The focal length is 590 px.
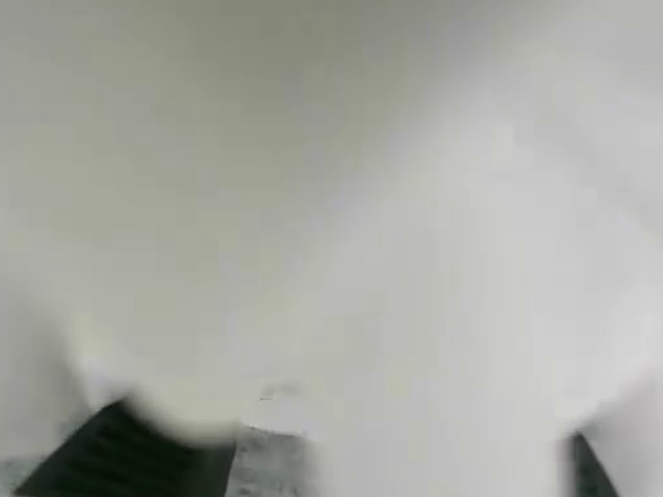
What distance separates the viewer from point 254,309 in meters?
0.127

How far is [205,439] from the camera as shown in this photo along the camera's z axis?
0.322 ft

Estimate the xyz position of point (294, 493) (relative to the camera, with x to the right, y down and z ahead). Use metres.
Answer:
(-0.010, 0.062, 0.153)

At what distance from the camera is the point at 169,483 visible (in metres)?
0.085

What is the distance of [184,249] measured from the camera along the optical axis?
0.402 ft

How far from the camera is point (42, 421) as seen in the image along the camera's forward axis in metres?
0.144

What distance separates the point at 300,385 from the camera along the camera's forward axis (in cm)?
13.2

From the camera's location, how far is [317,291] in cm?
12.7

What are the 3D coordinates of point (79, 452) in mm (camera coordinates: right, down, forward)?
(-37, 30, 87)

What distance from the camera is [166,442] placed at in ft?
0.305

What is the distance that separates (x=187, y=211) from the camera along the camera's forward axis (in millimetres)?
121
